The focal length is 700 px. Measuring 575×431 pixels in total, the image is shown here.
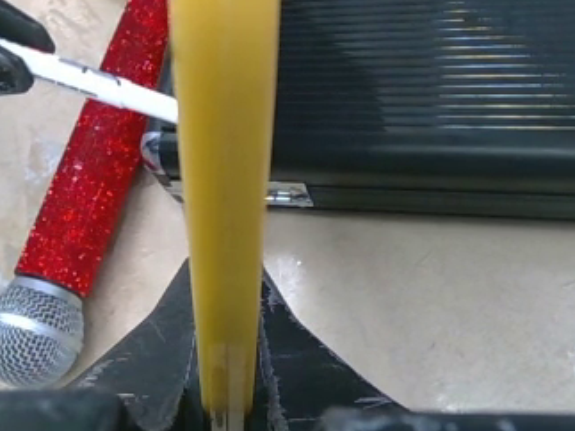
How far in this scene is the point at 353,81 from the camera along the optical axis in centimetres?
31.0

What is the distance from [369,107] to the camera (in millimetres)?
302

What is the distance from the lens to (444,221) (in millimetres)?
338

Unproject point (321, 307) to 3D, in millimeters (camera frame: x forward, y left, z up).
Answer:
(335, -15, -43)

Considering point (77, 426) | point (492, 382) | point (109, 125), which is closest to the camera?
point (77, 426)

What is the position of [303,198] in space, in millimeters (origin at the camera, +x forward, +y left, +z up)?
(330, -7, 8)

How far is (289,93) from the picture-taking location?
1.032ft

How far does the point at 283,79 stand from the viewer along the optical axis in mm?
318

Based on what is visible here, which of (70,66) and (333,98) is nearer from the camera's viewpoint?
(70,66)

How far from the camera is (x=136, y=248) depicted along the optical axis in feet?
1.217

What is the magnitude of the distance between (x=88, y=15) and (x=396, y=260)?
26.8 centimetres

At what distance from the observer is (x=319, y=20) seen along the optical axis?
328 mm

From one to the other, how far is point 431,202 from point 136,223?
15.8 cm

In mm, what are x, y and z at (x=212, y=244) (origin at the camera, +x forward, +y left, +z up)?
(70, 8, -3)

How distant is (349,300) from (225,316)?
25.8cm

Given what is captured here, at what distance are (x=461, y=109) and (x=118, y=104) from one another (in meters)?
0.141

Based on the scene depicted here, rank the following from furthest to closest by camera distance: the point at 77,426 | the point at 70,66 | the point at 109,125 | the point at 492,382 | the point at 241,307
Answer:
the point at 109,125 > the point at 492,382 > the point at 70,66 > the point at 241,307 > the point at 77,426

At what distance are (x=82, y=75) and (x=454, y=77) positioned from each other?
0.508 feet

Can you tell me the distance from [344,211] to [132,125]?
0.121 meters

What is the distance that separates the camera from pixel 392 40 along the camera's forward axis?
31.4 centimetres

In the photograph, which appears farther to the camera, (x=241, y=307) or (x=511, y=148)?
(x=511, y=148)

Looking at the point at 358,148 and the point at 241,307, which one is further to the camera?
the point at 358,148

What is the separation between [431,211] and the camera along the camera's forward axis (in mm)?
327
